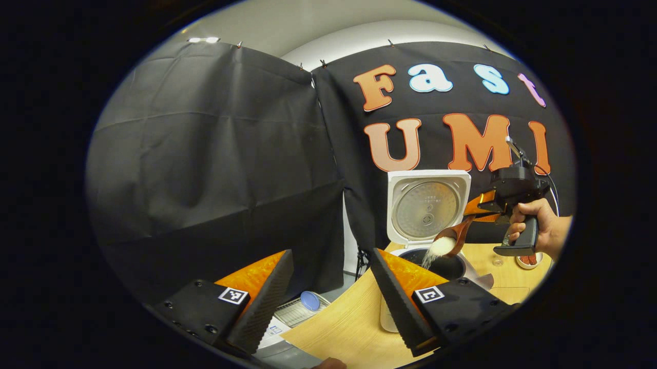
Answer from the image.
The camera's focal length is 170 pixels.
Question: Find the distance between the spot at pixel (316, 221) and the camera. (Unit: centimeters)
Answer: 90.1 centimeters

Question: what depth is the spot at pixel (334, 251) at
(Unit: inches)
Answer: 44.5 inches

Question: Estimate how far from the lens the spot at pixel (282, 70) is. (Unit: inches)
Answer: 29.3 inches

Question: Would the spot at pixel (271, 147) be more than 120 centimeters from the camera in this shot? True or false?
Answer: false

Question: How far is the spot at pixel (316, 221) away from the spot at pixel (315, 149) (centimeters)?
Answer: 46.4 centimeters

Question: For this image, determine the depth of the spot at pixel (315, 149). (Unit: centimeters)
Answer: 92.8 centimeters

